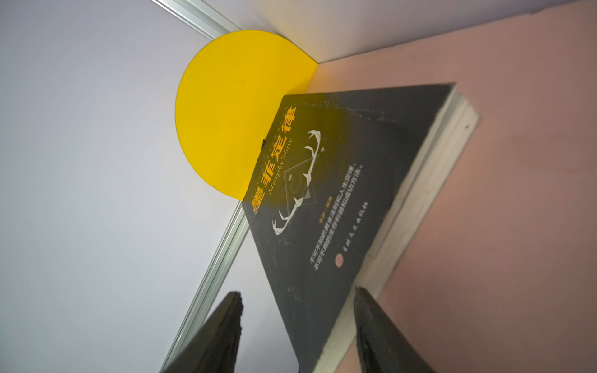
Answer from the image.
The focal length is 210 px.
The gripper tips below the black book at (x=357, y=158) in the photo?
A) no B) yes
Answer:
B) yes
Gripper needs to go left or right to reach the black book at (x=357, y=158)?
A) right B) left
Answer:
A) right
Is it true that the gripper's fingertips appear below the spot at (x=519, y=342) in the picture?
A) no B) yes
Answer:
A) no
